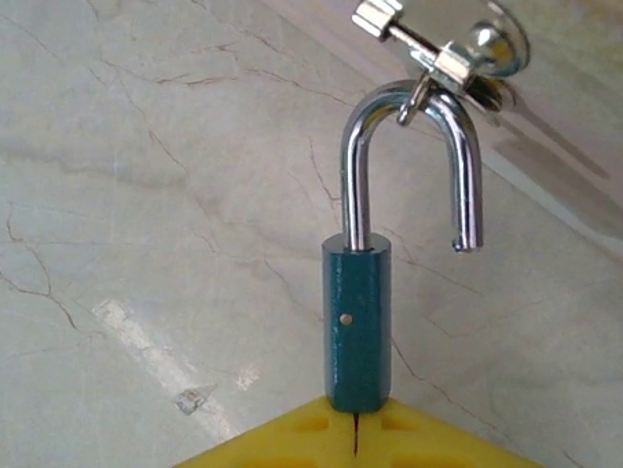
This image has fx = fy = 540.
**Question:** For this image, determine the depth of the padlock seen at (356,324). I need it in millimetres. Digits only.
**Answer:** 84

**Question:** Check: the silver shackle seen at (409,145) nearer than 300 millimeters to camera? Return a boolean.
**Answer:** true

